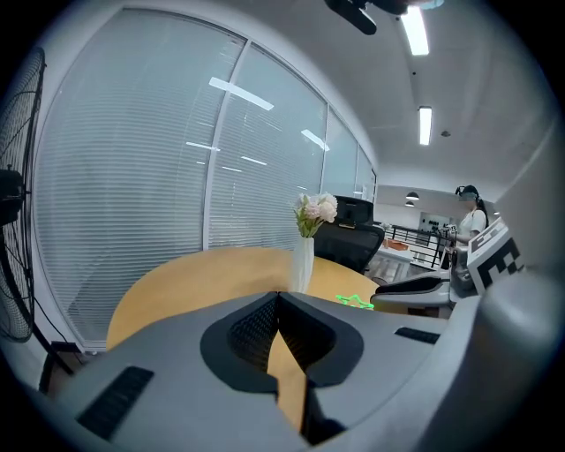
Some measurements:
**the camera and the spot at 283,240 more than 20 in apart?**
Yes.

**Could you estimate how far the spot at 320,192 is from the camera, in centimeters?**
It's about 144.5 cm away.

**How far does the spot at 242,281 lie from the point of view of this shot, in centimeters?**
Maybe 48.2 cm.

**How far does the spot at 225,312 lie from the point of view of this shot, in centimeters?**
I'd say 7.2 cm.

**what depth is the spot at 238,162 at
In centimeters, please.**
The spot at 238,162 sits about 77.5 cm away.

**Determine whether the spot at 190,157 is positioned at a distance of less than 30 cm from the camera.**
No.

